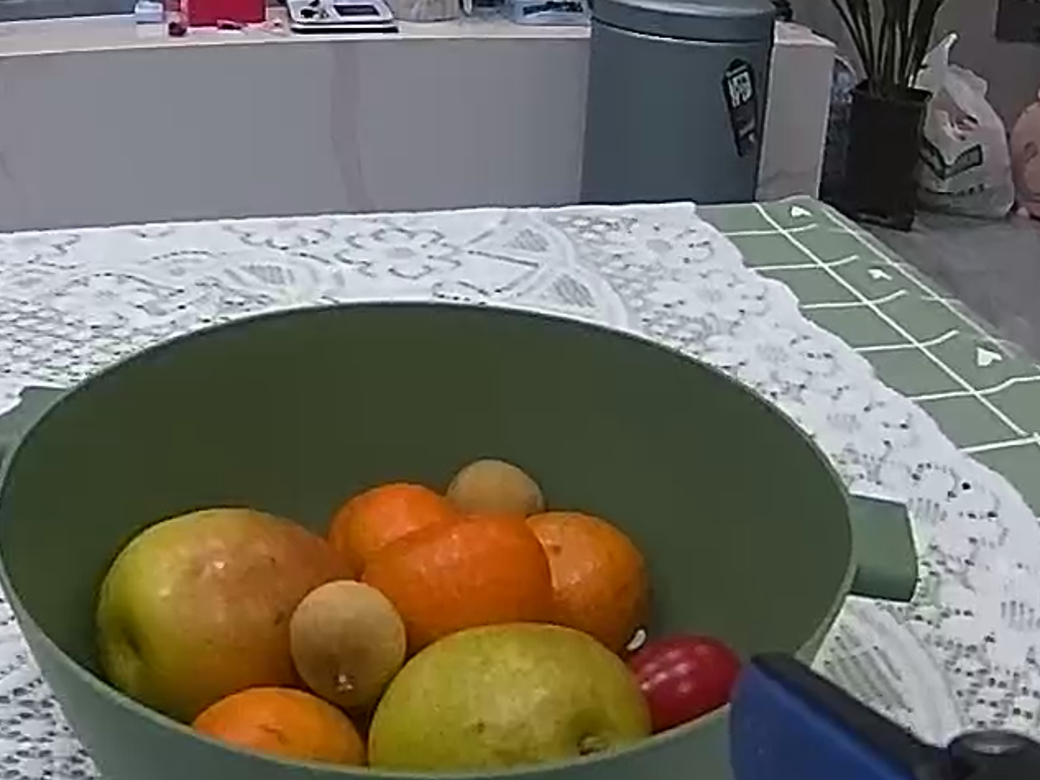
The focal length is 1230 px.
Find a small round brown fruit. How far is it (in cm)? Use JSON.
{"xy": [352, 637], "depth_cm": 26.8}
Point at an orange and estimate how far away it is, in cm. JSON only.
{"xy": [598, 578], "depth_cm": 31.6}
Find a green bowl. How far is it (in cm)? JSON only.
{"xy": [306, 408], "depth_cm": 36.3}
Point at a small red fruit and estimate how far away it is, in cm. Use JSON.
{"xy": [689, 674], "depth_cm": 27.6}
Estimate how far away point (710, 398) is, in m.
0.325
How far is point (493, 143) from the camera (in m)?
1.753
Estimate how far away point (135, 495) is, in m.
0.327
